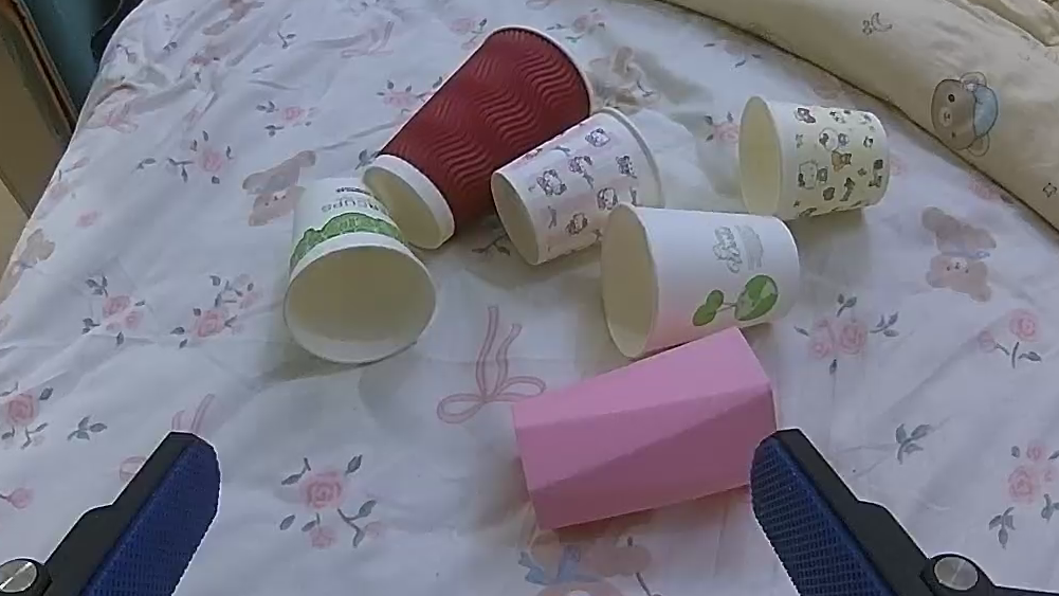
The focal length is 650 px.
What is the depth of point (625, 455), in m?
0.223
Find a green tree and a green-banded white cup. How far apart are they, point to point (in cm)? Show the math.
Green tree: at (706, 281), depth ≈ 26.9 cm
Green-banded white cup: at (355, 269), depth ≈ 29.1 cm
Difference in the image plane ≈ 15.3 cm
Depth difference = 29.1 - 26.9 = 2.2 cm
Total distance = √(difference in the image plane² + depth difference²) = √(15.3² + 2.2²) = 15.5 cm
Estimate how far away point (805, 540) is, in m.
0.086
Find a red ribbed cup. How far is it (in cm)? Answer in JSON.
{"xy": [482, 126], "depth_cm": 35.6}
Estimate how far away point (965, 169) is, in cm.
33.4
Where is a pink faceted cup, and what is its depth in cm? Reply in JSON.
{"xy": [643, 434], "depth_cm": 22.4}
